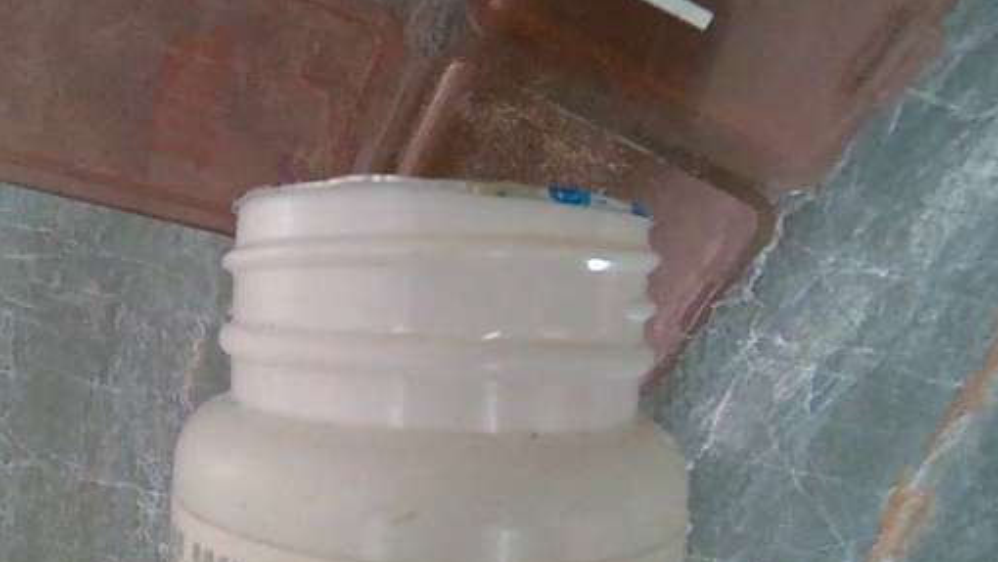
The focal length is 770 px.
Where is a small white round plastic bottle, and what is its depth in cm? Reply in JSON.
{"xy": [433, 535], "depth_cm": 5.7}
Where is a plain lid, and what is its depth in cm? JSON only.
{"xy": [159, 75], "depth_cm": 7.1}
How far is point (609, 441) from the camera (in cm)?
6.5
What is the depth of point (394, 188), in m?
0.061
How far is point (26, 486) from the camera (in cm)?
14.5
